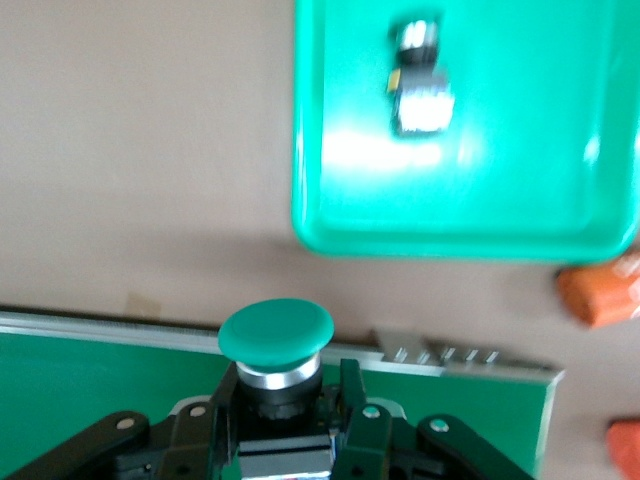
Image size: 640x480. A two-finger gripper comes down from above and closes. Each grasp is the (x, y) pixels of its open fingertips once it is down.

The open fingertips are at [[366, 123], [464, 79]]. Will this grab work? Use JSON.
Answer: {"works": true}

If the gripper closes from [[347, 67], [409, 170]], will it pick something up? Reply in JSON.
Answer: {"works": false, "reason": "slips"}

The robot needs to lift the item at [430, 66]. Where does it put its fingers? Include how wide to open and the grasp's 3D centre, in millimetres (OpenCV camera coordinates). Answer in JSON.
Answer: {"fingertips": [[373, 91], [451, 77]], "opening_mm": 58, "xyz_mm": [66, -116, 284]}

